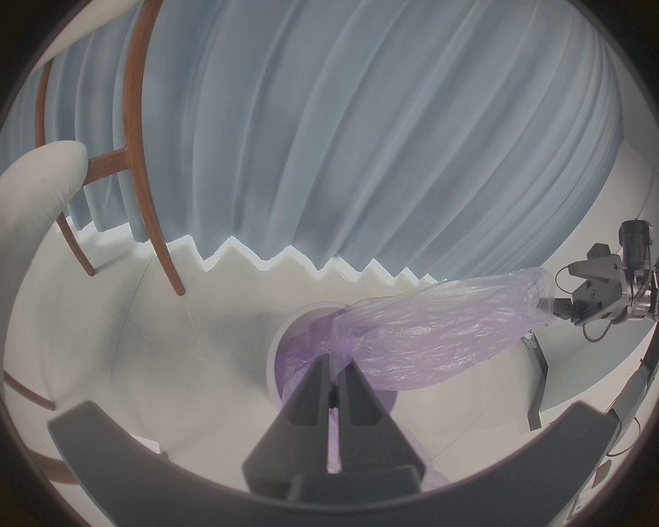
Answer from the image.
(1) What is the Euclidean distance between pixel (176, 322) and pixel (264, 250)?
[a] 328 mm
[b] 609 mm
Solution: a
(2) What is the Euclidean distance between pixel (362, 282) and pixel (196, 371)?
[a] 631 mm
[b] 1245 mm
Solution: a
(3) What is the Euclidean distance between pixel (425, 221) and pixel (405, 160)?
[a] 255 mm
[b] 84 mm
[c] 122 mm
[d] 176 mm
Solution: a
(4) Work out whether pixel (292, 227) or pixel (362, 282) is the more distant one.
[a] pixel (292, 227)
[b] pixel (362, 282)
Solution: b
(5) Which sits in front relative to the camera, pixel (196, 371) or pixel (264, 250)?
[a] pixel (196, 371)
[b] pixel (264, 250)
Solution: a
(6) Can you tell how far pixel (425, 221) is from the camera?
[a] 314 mm
[b] 598 mm
[c] 1138 mm
Solution: b
(7) Compute the depth of pixel (176, 322) in camera coordinates.
[a] 359 mm
[b] 1157 mm
[c] 644 mm
[d] 2076 mm
Solution: a
(8) Please report the distance between the lens and pixel (405, 160).
[a] 237 mm
[b] 430 mm
[c] 780 mm
[d] 1417 mm
Solution: b
